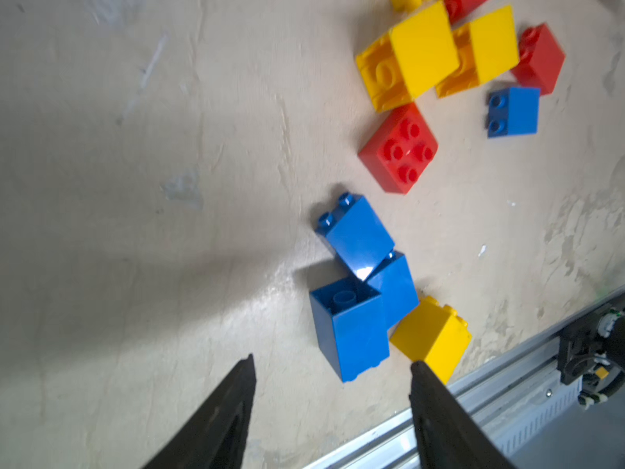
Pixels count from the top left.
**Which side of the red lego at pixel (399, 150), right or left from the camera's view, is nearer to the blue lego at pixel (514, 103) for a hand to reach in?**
Right.

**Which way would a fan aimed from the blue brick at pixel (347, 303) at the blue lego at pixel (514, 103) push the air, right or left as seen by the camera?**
Right.

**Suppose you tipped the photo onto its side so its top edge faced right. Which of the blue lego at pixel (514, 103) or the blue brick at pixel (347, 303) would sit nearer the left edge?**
The blue brick.

